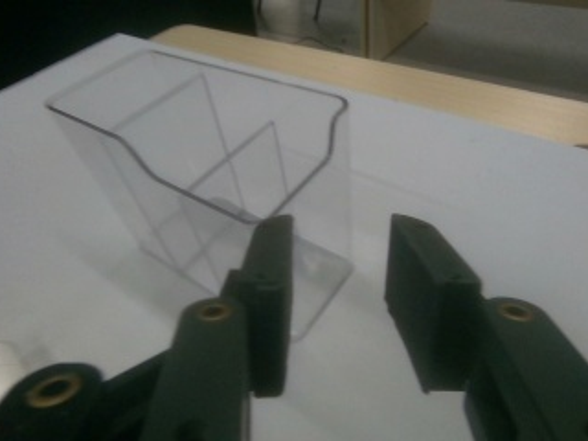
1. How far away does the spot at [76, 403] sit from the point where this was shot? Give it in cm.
The spot at [76, 403] sits about 5.5 cm away.
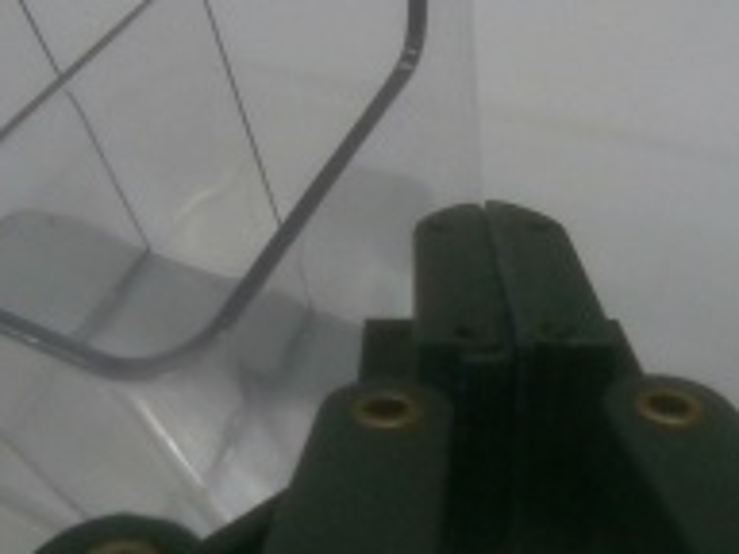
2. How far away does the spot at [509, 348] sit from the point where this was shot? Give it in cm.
The spot at [509, 348] sits about 7.6 cm away.
